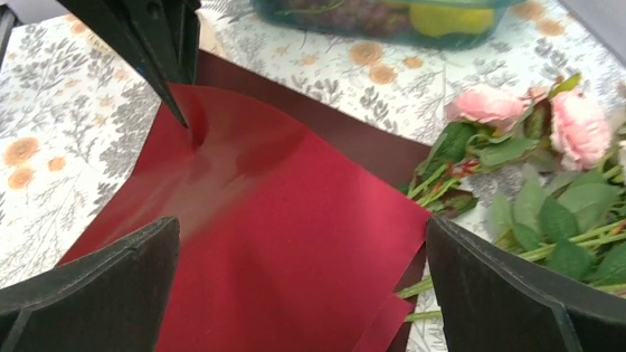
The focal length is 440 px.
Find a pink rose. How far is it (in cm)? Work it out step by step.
Location: (581, 135)
Edge pixels: (581, 94), (581, 169)
Apparent span = 169 - 94 = 75 px
True span ~ 6.1 cm
Depth = focal length * true span / apparent span = 440 * 6.1 / 75 = 35.8 cm
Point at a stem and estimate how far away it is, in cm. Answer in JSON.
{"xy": [425, 315], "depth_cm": 32.7}
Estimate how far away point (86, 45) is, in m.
0.59
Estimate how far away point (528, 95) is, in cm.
40.4
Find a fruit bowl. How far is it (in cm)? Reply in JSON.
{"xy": [345, 8], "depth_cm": 48.8}
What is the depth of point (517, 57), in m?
0.48
